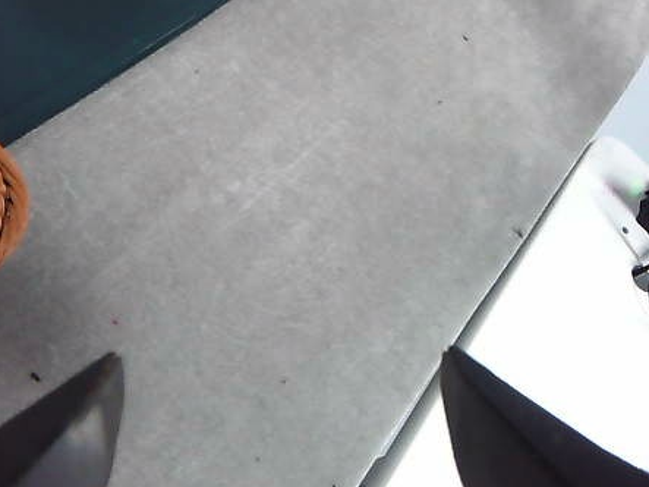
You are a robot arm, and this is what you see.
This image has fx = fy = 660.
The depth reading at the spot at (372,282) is 400 mm.
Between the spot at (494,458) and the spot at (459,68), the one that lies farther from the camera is the spot at (459,68).
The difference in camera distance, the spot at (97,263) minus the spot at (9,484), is 249 mm.
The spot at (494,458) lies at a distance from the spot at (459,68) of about 439 mm.
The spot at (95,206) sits 339 mm from the camera.
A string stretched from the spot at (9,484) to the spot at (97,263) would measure 261 mm.
